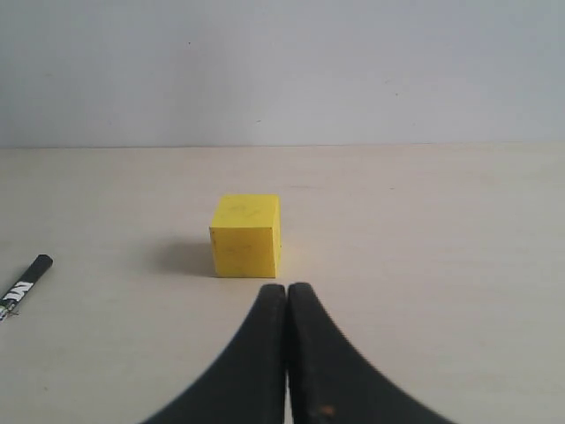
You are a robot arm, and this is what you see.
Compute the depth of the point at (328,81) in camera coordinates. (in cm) It's 62.7cm away.
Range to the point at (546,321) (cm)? Depth: 33.7cm.
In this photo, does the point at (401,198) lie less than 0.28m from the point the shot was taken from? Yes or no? no
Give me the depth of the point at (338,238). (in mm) It's roughly 446mm from the lens.
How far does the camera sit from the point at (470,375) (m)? Depth: 0.298m.
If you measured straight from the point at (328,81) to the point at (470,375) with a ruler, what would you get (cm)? About 43.9cm apart.
